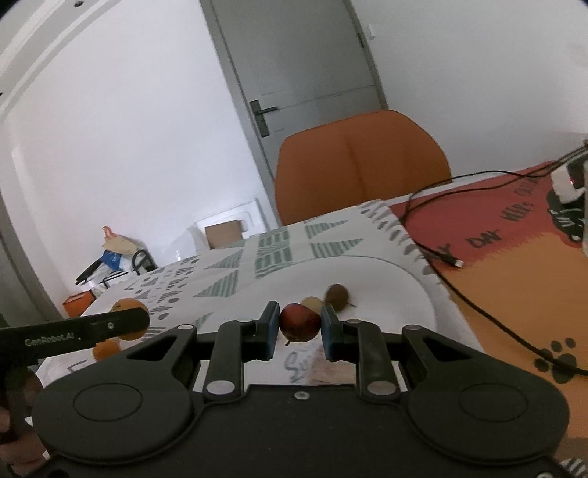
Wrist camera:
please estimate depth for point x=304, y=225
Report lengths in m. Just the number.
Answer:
0.49
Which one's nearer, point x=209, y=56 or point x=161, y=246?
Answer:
point x=209, y=56
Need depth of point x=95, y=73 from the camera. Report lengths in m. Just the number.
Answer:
1.26
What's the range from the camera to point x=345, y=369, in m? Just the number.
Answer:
0.18
